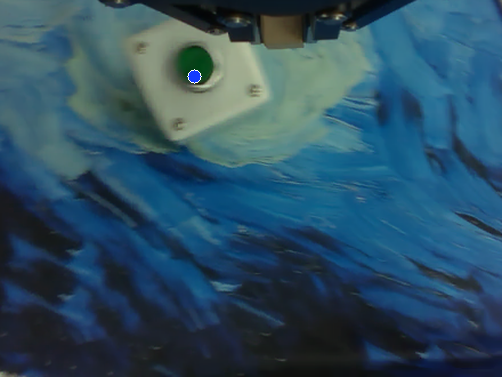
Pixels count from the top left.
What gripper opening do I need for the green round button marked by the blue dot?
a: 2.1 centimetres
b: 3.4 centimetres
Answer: a
